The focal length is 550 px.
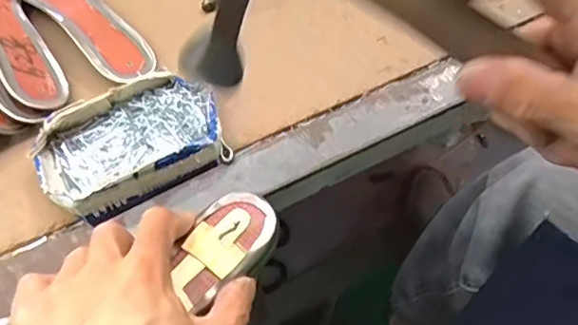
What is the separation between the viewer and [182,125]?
0.40 meters

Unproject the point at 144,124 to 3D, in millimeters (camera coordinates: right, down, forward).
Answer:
(-107, -28, 406)

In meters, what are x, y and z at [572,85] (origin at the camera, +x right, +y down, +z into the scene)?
(0.109, -0.030, 0.210)

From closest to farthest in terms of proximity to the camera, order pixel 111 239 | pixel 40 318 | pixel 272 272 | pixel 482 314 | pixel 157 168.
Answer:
1. pixel 40 318
2. pixel 111 239
3. pixel 157 168
4. pixel 482 314
5. pixel 272 272

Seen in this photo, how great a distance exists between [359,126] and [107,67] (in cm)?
20.3

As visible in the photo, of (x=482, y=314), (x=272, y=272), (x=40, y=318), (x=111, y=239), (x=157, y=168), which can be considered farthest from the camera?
(x=272, y=272)

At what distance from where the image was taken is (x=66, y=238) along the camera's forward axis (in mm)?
379

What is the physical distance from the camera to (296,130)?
1.355 feet

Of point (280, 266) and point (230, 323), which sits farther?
point (280, 266)

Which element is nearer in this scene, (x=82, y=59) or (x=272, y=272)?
(x=82, y=59)

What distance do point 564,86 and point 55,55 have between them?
384mm

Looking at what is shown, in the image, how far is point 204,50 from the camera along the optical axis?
0.749ft

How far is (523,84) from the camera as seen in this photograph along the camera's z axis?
0.21m

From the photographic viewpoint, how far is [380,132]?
0.41 metres

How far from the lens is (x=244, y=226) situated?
0.33 meters

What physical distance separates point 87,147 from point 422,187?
1.644 ft

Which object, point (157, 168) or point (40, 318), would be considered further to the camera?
point (157, 168)

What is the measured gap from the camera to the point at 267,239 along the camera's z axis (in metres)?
0.33

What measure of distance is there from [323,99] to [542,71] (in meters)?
0.23

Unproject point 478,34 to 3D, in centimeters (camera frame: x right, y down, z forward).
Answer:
(7.4, -5.0, 21.3)

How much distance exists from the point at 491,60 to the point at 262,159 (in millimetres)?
217

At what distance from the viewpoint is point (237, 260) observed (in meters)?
0.32

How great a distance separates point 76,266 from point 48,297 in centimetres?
2.2
